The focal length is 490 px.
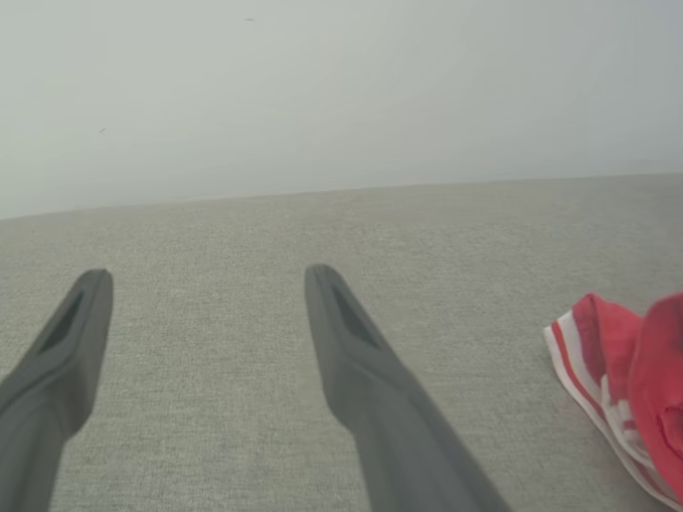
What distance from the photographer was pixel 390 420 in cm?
7.4

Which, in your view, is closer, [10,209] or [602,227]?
[602,227]

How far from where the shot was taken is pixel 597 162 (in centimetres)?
73.9

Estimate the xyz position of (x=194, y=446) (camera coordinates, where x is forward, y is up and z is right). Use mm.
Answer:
(230, -94, -71)

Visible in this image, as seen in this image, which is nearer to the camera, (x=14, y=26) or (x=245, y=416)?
(x=245, y=416)

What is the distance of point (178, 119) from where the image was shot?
62.3cm

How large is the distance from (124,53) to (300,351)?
48.8cm

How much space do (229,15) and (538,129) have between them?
0.427 metres

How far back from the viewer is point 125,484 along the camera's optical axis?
21.0cm

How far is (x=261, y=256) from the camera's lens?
379 millimetres

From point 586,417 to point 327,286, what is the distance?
8.41 inches

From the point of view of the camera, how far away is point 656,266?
1.234 ft

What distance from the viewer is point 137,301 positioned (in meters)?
0.323

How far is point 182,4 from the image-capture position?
0.554m

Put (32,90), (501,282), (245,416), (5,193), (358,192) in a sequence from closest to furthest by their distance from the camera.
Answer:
(245,416)
(501,282)
(358,192)
(32,90)
(5,193)

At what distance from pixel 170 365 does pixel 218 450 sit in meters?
0.066

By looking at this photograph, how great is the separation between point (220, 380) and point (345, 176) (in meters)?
0.471

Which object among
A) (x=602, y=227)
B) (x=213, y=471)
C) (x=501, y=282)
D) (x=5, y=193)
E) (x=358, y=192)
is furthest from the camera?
(x=5, y=193)

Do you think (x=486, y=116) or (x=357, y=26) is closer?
(x=357, y=26)

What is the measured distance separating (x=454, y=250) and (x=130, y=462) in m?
0.271

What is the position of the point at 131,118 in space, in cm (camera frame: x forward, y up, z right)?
(61.3, 18.6, -27.9)

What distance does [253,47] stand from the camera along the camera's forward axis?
592mm

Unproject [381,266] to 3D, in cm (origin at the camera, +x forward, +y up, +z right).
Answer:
(36.8, -0.8, 2.7)
